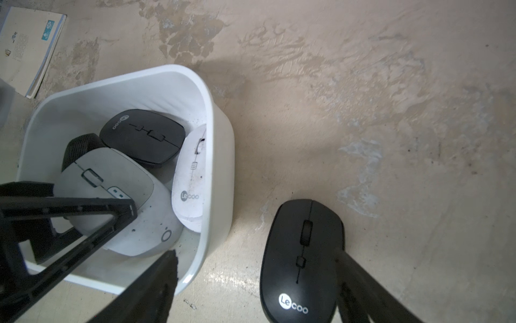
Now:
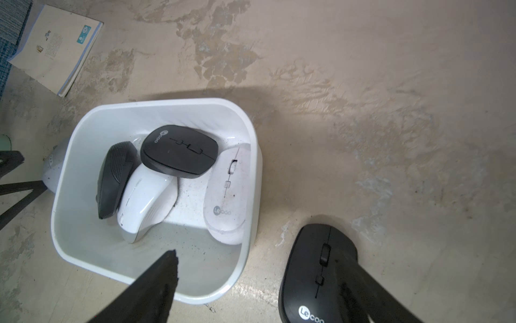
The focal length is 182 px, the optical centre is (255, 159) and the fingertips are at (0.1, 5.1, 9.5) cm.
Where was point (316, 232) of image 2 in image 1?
[296, 209]
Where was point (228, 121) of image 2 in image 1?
[191, 96]
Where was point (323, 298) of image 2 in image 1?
[305, 282]
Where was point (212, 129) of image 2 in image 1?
[178, 110]
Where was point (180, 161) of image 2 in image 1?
[140, 149]
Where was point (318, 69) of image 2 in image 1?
[290, 27]
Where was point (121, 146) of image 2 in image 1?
[83, 138]
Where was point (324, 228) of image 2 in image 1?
[305, 203]
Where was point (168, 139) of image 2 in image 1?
[128, 125]
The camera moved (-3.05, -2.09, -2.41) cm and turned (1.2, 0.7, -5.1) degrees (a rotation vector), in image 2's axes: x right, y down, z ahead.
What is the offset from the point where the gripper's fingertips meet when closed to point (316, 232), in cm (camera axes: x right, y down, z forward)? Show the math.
Same point in image 1: (296, 209)
Lens distortion: small
Without the rotation = (296, 209) rotated by (-1.2, -0.7, 5.1) degrees = (289, 216)
Shift in x = 289 - 316 = -27 px
Pixels from centre = 289 - 255 = 34 px
Depth = (focal length * move right - pixels from centre * move ahead) / shift = (182 * (-3.05) - 34 * (-2.41)) / (-27) = (-555.1 - (-81.94)) / (-27) = -473.16 / (-27) = 17.5 cm
Right of the camera ~ 5.9 cm
Down from the camera ~ 6.5 cm
Offset = (right, down, depth) - fingertips = (5.9, 6.5, 17.5) - (0.1, 5.1, 9.5) = (5.8, 1.4, 8.0) cm
Between the fingers? no
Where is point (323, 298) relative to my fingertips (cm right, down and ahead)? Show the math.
Same point in image 1: (305, 282)
Lens distortion: small
Without the rotation = (305, 282) rotated by (-1.2, -0.7, 5.1) degrees = (292, 291)
Shift in x = 292 - 323 = -31 px
Pixels from centre = 292 - 255 = 37 px
Depth = (focal length * move right - pixels from centre * move ahead) / shift = (182 * (-3.05) - 37 * (-2.41)) / (-31) = (-555.1 - (-89.17)) / (-31) = -465.93 / (-31) = 15.0 cm
Right of the camera ~ 5.6 cm
Down from the camera ~ 10.7 cm
Offset = (right, down, depth) - fingertips = (5.6, 10.7, 15.0) - (0.1, 5.1, 9.5) = (5.5, 5.6, 5.5) cm
Between the fingers? no
